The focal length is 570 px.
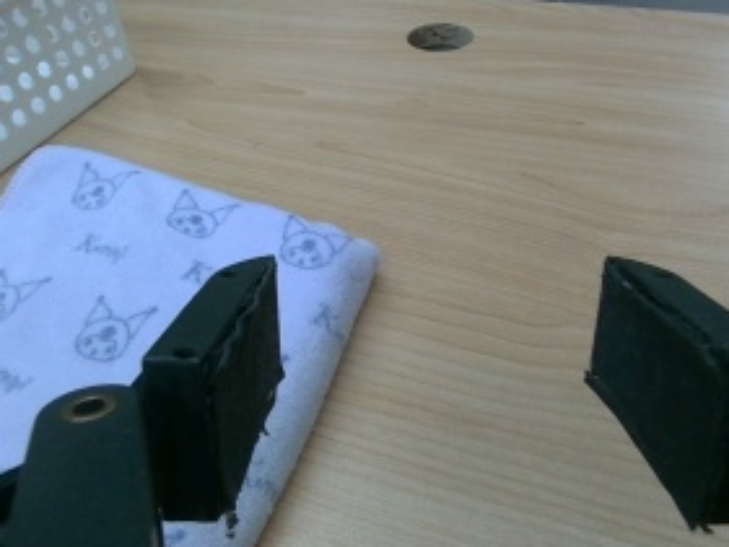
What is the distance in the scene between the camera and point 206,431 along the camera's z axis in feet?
0.232

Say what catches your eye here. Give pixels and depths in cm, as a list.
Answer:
- cloth (22,325): 20.8 cm

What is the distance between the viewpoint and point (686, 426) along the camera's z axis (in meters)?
0.073

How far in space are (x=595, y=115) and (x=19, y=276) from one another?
29.9 cm

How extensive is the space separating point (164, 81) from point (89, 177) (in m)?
0.170

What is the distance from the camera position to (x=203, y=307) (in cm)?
8.3

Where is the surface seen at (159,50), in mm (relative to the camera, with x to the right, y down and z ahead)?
(-158, -172, 436)

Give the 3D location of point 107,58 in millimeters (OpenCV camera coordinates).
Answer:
(-171, -144, 378)

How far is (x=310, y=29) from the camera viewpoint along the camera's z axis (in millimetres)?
440

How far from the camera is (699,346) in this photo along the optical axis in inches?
2.76

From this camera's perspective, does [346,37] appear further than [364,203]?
Yes

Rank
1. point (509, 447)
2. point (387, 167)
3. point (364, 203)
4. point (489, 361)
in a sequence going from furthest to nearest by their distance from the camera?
1. point (387, 167)
2. point (364, 203)
3. point (489, 361)
4. point (509, 447)

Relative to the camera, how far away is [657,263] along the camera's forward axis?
0.769 feet

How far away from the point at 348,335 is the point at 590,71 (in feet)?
0.840

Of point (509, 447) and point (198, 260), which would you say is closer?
point (509, 447)

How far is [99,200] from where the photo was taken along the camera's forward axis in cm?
24.5

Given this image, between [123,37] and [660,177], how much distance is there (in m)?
0.351

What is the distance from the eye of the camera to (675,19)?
402 millimetres
